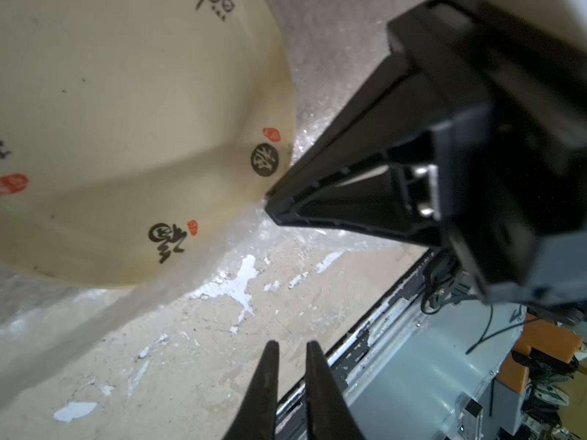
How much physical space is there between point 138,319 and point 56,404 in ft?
0.179

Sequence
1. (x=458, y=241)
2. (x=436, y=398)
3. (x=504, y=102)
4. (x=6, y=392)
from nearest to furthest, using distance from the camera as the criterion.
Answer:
(x=504, y=102) < (x=458, y=241) < (x=6, y=392) < (x=436, y=398)

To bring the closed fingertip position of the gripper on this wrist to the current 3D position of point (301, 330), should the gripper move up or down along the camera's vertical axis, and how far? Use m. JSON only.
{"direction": "down", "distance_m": 0.044}

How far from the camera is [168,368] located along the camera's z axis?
0.162 meters

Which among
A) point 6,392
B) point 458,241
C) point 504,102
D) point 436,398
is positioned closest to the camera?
point 504,102

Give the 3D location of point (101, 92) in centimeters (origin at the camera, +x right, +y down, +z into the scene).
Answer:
(-8.7, -5.4, 11.0)

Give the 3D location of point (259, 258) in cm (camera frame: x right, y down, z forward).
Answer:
(-2.5, 2.6, 17.8)

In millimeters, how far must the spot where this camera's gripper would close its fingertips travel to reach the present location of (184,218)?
91

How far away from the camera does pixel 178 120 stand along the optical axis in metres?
0.128

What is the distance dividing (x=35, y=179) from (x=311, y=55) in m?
0.160

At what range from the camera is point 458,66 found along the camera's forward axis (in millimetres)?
70

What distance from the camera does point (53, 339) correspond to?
4.90 inches

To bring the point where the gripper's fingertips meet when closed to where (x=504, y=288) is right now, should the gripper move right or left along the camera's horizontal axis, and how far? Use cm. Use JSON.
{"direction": "right", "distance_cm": 6.7}

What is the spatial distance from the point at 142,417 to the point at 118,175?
0.484 ft

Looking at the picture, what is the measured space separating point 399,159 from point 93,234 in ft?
0.460

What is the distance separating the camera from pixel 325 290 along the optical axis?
228 millimetres

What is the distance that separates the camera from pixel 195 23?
0.401 feet

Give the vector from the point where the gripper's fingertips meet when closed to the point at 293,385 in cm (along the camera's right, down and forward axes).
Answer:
(0.1, 9.9, 14.2)

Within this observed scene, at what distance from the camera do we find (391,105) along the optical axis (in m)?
0.078

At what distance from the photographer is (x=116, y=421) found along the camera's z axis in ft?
0.500

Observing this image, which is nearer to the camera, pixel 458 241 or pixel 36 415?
pixel 458 241

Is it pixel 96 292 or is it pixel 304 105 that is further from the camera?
pixel 304 105

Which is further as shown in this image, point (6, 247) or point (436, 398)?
point (436, 398)

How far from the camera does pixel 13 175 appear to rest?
102mm

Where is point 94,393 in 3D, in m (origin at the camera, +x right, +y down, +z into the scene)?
(-0.114, 0.093, 0.141)

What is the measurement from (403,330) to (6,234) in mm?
375

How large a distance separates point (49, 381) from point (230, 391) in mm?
113
